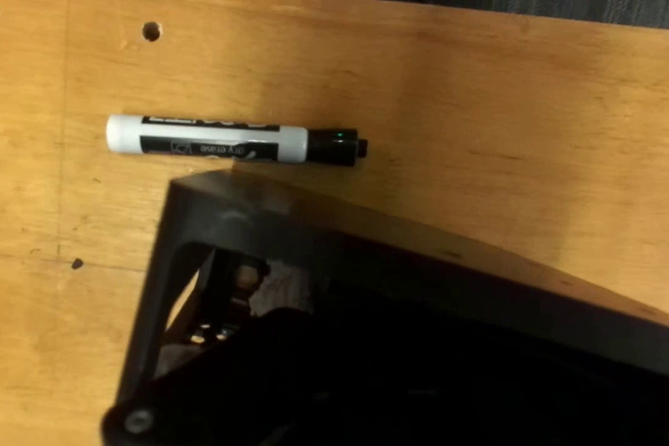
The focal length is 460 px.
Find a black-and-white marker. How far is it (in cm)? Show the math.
Pixel: (138, 134)
Endpoints: (106, 132), (366, 148)
Size in pixels = √((366 - 106)² + (148 - 132)²) = 260 px
Real size ≈ 12.4 cm
Depth = focal length · real size / size in pixels = 460 · 12.4 / 260 = 21.9 cm
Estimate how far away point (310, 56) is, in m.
0.218
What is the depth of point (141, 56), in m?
0.220
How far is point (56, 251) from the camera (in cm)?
23.4
